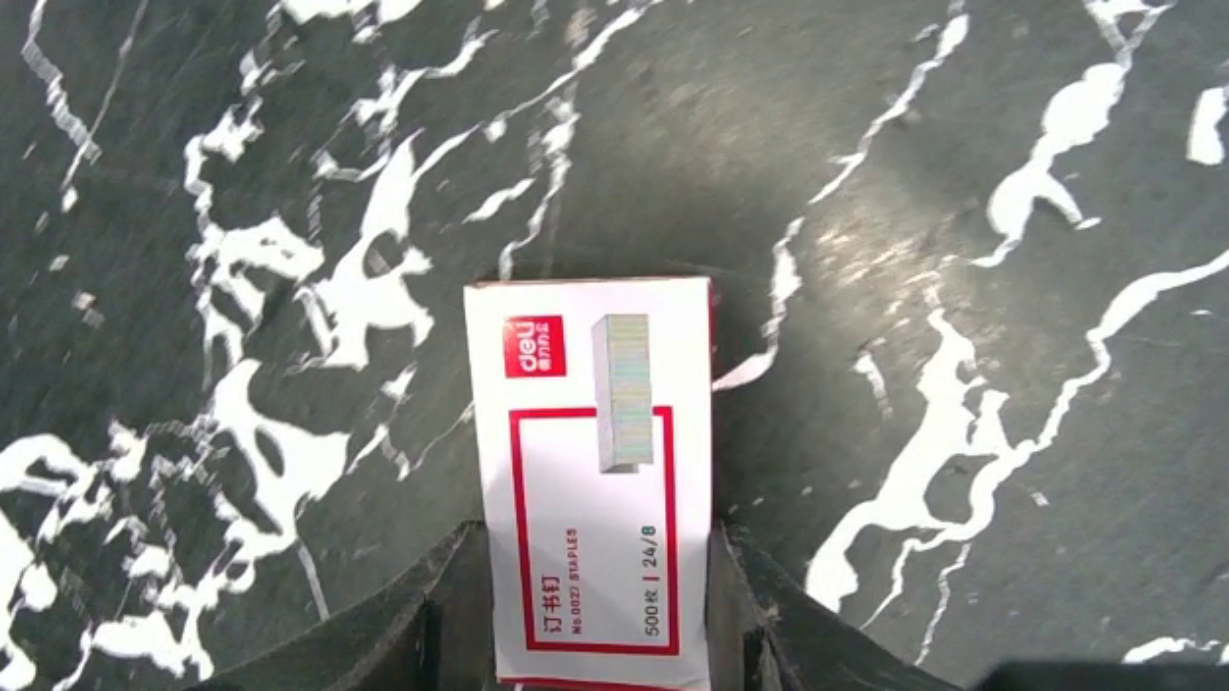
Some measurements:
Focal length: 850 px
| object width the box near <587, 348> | 4 cm. |
